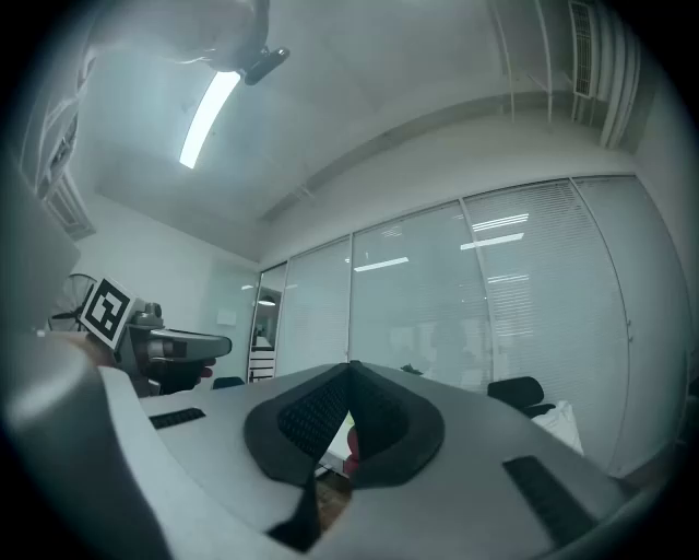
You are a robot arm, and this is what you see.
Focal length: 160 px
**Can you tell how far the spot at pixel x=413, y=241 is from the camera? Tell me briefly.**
Depth: 128 centimetres.

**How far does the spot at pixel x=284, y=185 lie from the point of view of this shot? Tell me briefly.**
Around 214 centimetres.

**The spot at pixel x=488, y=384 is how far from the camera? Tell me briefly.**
Looks like 66 centimetres.

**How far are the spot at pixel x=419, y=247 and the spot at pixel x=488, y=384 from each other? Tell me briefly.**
Around 103 centimetres, point to point.

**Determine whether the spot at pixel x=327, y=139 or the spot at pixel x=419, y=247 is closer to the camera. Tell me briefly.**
The spot at pixel x=419, y=247 is nearer the lens.

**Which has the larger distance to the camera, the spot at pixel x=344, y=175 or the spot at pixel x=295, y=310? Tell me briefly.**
The more distant is the spot at pixel x=344, y=175.

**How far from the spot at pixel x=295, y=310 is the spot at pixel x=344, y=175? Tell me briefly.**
roughly 192 centimetres

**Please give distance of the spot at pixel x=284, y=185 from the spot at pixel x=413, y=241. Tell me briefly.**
Somewhere around 203 centimetres.

